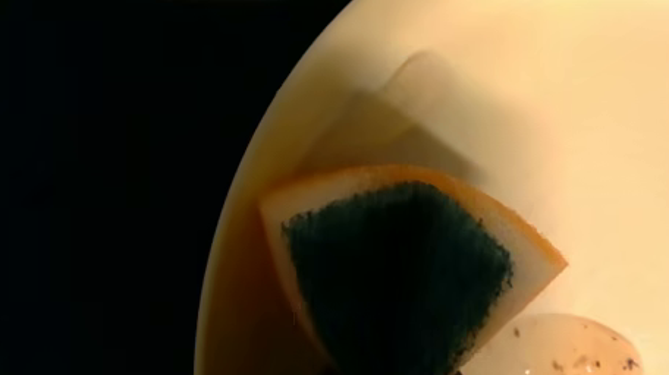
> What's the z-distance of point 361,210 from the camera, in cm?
7.4 cm.
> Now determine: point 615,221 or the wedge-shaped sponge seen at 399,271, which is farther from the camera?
Point 615,221.
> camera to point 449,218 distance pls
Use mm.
73 mm.
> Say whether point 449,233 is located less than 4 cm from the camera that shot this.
No.
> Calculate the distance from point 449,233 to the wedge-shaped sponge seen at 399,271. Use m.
0.010 m.
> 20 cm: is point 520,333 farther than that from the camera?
No.
